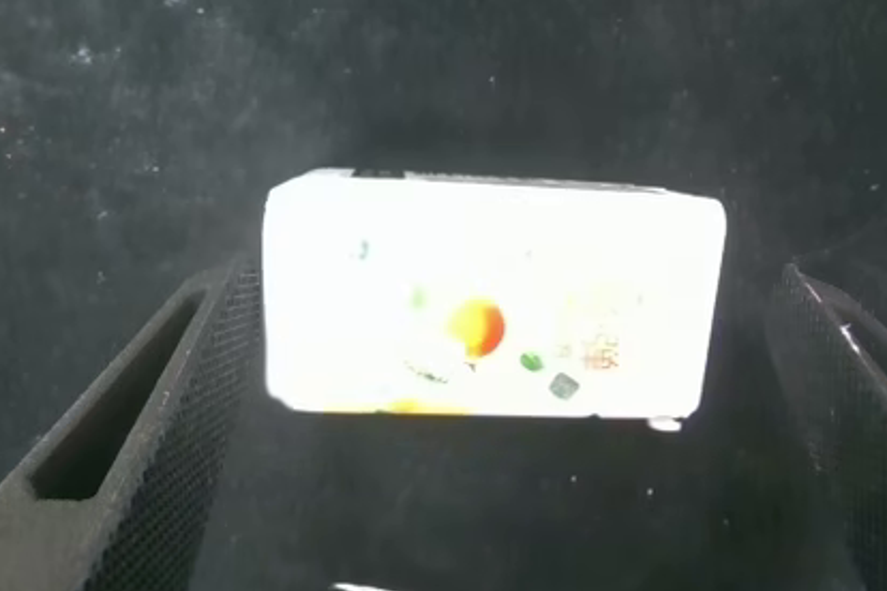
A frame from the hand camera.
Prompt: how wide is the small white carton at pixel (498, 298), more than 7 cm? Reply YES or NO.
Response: NO

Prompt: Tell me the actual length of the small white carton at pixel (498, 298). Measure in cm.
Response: I'd guess 7.9 cm.

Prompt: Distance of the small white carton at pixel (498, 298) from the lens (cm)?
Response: The depth is 11.9 cm.

